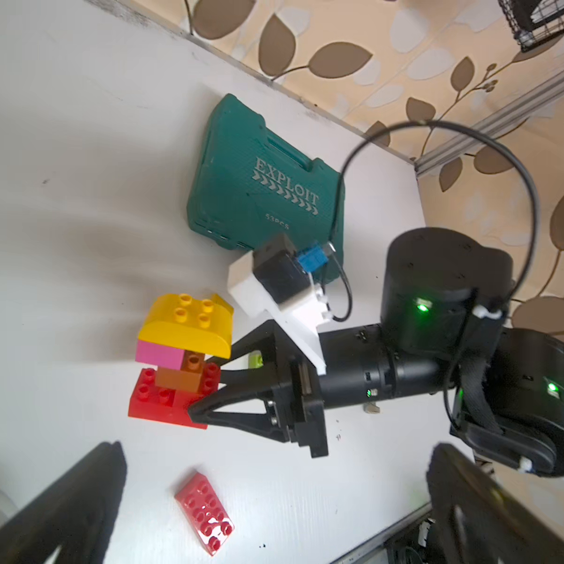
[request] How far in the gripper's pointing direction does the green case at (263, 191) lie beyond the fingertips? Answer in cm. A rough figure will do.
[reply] 37 cm.
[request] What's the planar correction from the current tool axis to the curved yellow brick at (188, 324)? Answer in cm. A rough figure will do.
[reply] 7 cm to the left, then 4 cm down.
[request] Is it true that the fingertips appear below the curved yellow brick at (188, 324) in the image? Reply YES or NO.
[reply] YES.
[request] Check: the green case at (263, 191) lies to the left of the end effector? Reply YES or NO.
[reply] YES.
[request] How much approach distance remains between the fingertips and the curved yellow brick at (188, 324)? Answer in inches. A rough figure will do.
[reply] 5 in.
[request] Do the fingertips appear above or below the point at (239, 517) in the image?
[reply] Above.
